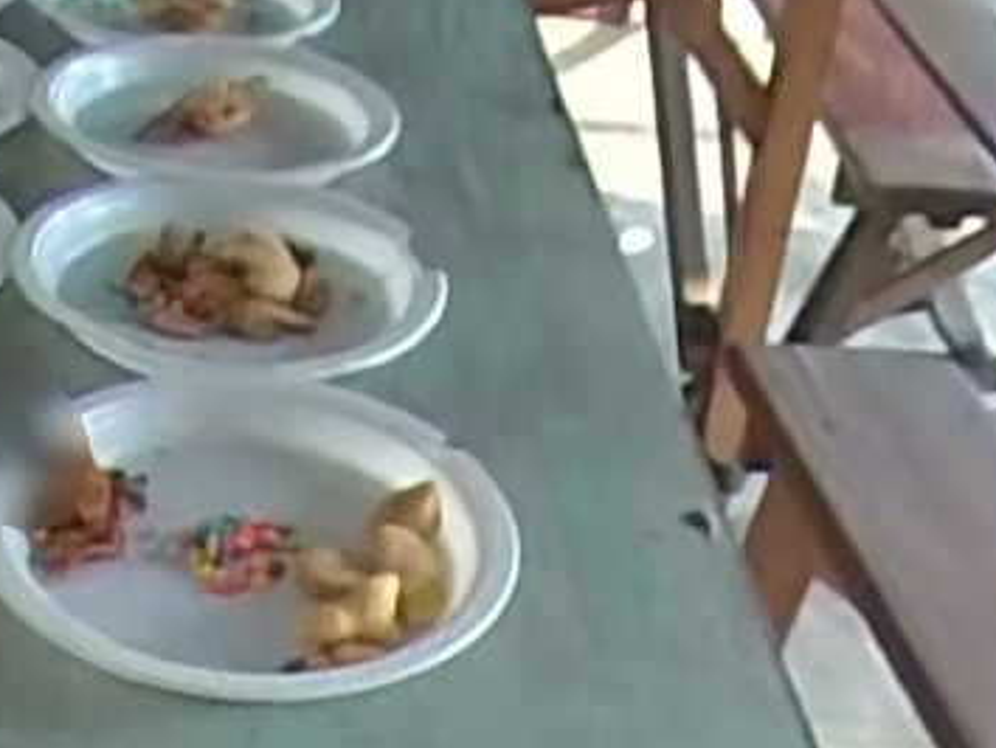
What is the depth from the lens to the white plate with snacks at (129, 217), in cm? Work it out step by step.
Opposite edges: (13, 276), (449, 282)
Real span across the view: about 21.5 cm
Apparent span = sqrt((449 - 13)^2 + (282 - 276)^2) = 436 px
Focal length: about 1840 px
Depth = focal length * real span / apparent span = 1840 * 21.5 / 436 = 90.7 cm
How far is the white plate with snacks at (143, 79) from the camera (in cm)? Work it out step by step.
Opposite edges: (33, 100), (401, 119)
Real span across the view: about 21.5 cm
Apparent span = sqrt((401 - 33)^2 + (119 - 100)^2) = 368 px
Depth = focal length * real span / apparent span = 1840 * 21.5 / 368 = 107.5 cm
